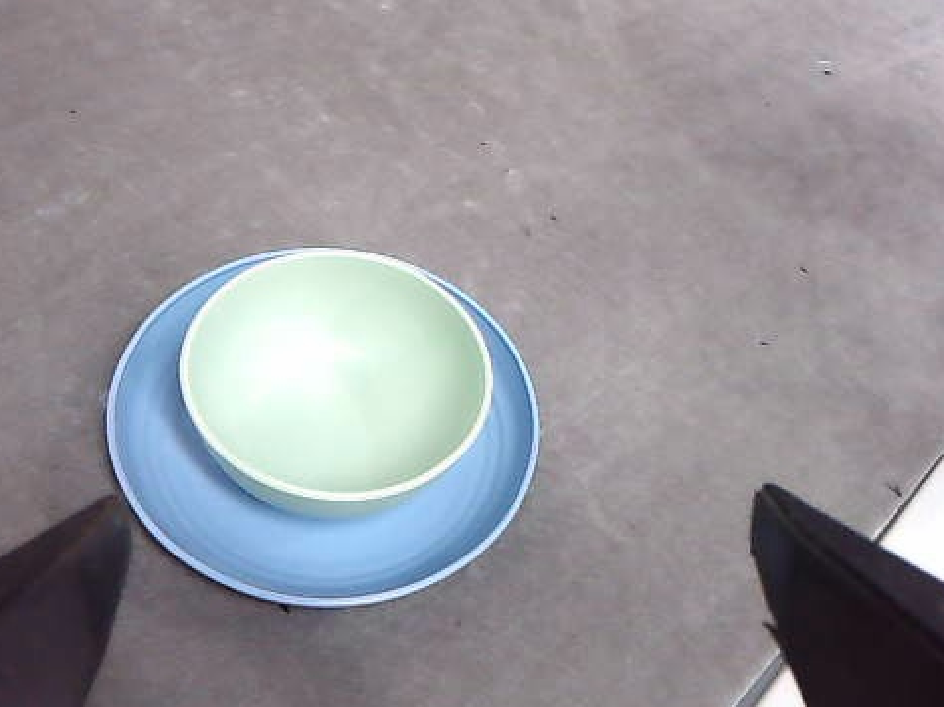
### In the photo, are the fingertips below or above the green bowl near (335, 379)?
The fingertips appear below the green bowl near (335, 379) in the photo.

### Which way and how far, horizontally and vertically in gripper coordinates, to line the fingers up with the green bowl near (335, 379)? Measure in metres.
It's 0.057 metres left and 0.128 metres down in the gripper's frame.

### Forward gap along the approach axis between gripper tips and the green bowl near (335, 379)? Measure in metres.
0.312 metres.

